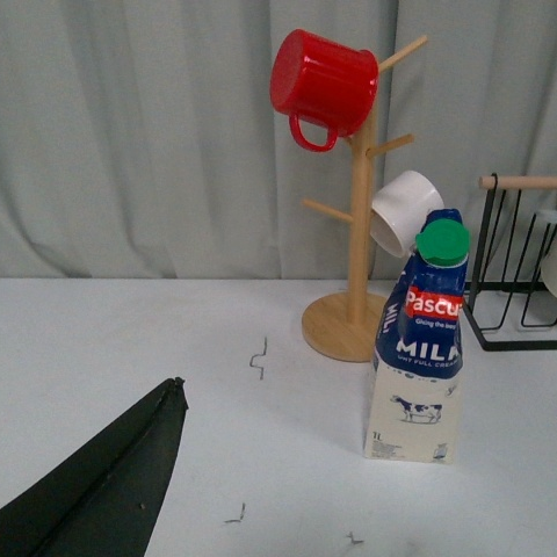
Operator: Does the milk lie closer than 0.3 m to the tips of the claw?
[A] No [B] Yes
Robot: B
